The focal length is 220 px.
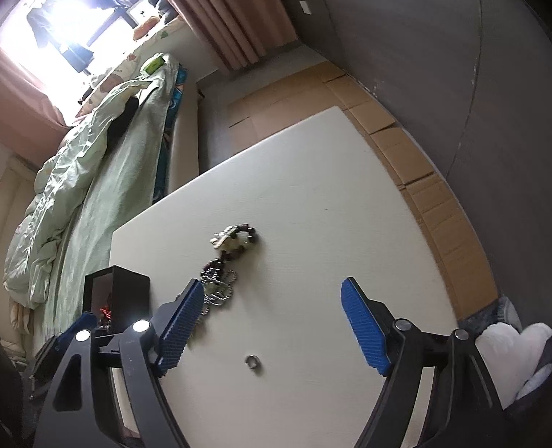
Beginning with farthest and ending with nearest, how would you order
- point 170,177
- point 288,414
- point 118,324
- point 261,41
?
1. point 261,41
2. point 170,177
3. point 118,324
4. point 288,414

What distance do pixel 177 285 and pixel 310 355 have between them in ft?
0.557

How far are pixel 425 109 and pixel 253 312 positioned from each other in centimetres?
69.2

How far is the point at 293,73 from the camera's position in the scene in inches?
42.82

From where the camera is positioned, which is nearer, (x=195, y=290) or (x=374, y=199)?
(x=195, y=290)

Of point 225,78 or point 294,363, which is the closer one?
point 294,363

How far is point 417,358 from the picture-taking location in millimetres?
51

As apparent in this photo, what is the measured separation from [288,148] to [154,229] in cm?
22.1

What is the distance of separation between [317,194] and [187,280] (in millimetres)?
171

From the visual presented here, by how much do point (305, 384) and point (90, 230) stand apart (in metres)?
0.567

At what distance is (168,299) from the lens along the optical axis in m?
0.236

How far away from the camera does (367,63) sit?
660mm

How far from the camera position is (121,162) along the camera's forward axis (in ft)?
1.600

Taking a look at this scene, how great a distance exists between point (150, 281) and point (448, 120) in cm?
72.9

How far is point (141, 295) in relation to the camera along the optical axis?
0.787ft

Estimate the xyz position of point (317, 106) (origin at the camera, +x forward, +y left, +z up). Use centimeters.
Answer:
(89.4, -19.0, 52.7)

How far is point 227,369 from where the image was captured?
176mm

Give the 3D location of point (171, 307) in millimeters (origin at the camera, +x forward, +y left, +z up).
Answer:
(83, 44, -35)

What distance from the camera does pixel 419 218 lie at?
0.562m

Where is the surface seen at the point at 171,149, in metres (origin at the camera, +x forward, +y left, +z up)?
(0.719, 0.381, 0.272)

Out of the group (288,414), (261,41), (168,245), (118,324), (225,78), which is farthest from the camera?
(225,78)

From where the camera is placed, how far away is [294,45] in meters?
1.231

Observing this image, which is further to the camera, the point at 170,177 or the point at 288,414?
the point at 170,177
